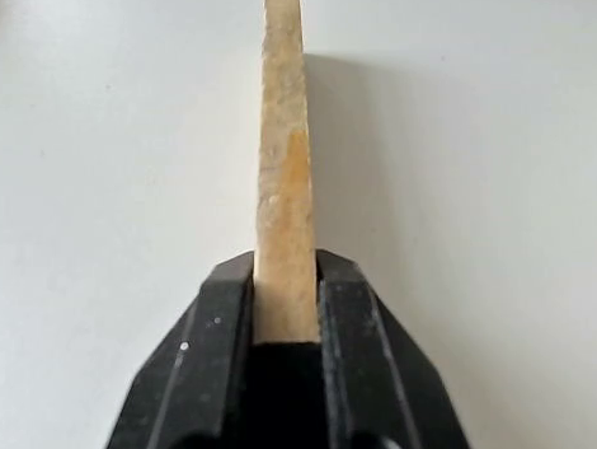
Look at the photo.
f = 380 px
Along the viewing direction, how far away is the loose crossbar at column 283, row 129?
Approx. 105 mm
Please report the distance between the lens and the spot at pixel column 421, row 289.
Approx. 107 mm
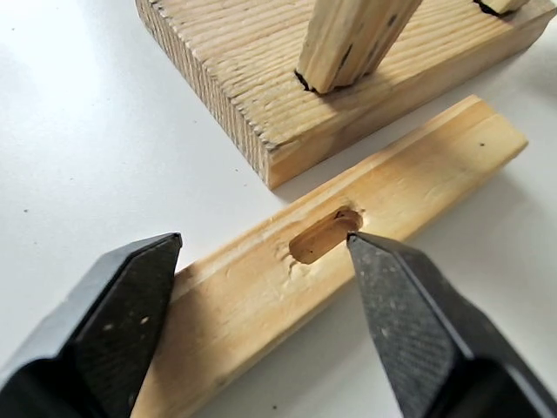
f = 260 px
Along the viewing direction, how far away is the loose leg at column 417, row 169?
Approx. 111 mm
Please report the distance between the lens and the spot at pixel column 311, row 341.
Approx. 98 mm
